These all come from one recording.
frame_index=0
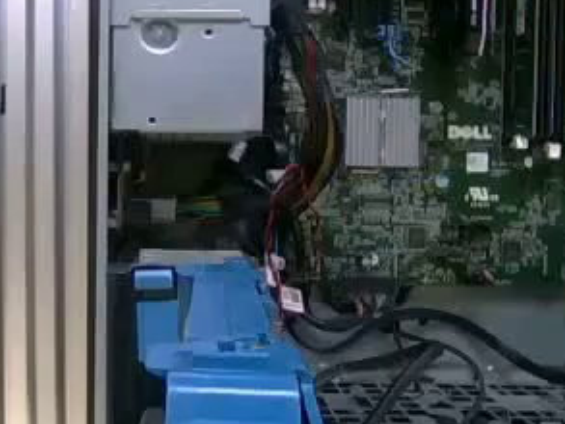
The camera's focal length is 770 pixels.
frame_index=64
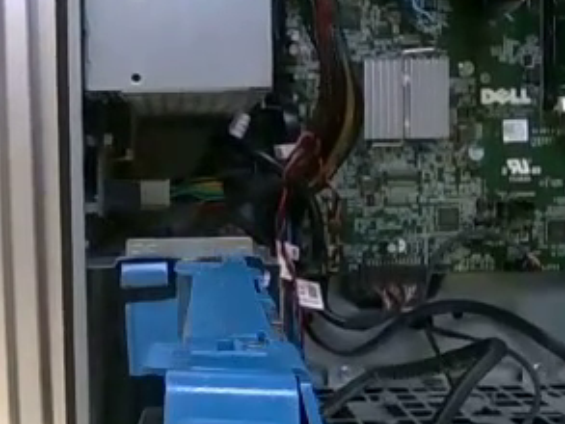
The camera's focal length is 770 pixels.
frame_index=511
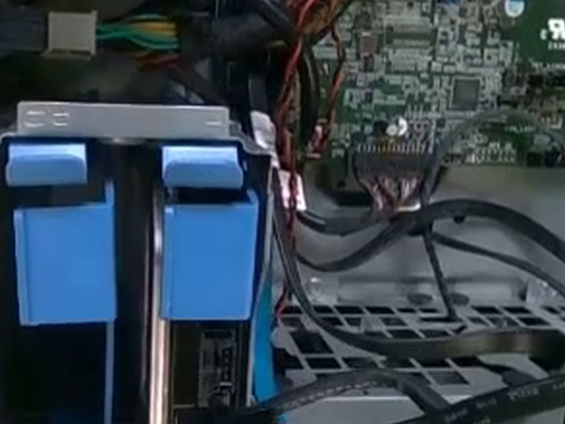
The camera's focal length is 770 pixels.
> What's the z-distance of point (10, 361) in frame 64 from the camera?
408mm
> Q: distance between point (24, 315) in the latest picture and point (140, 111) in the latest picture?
50mm
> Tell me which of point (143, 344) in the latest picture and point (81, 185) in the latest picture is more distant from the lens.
point (143, 344) in the latest picture
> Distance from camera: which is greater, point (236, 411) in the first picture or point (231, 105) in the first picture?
point (231, 105) in the first picture
